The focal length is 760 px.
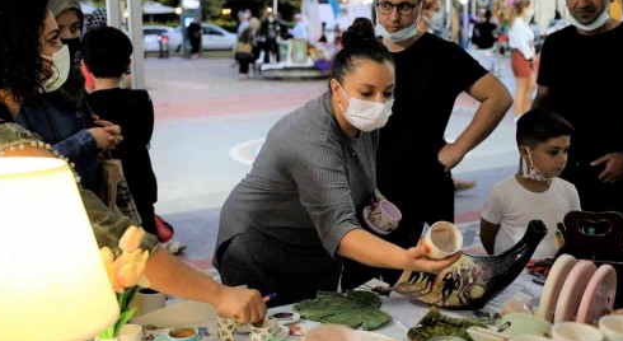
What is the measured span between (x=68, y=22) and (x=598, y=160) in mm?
1948

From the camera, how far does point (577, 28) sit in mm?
2858

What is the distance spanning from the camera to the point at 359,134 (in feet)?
7.05

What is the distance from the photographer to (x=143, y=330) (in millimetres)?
1732

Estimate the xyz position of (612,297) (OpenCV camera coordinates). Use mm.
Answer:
(602, 253, 1502)

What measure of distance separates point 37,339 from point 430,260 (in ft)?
3.37

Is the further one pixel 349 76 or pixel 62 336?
pixel 349 76

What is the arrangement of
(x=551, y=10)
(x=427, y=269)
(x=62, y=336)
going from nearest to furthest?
1. (x=62, y=336)
2. (x=427, y=269)
3. (x=551, y=10)

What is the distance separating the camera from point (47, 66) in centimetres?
156

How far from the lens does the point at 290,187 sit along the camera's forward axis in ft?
6.91

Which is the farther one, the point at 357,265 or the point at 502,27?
the point at 502,27

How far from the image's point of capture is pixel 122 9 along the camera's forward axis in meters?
4.37

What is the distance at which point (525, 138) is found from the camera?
104 inches

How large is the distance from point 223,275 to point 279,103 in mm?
9772

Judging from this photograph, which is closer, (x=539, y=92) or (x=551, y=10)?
(x=539, y=92)

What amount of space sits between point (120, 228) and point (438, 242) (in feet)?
2.36

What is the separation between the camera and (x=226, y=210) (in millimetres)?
2285

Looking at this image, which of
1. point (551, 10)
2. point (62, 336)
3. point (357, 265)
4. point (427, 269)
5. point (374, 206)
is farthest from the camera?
point (551, 10)

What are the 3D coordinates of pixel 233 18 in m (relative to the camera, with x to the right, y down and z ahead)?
(-3.69, -7.18, 35.72)

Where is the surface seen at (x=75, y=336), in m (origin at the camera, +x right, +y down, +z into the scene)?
(-0.29, 0.20, 0.93)

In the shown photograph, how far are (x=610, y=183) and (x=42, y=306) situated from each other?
7.80 ft

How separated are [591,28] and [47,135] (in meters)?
1.95

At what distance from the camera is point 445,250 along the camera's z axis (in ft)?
5.59
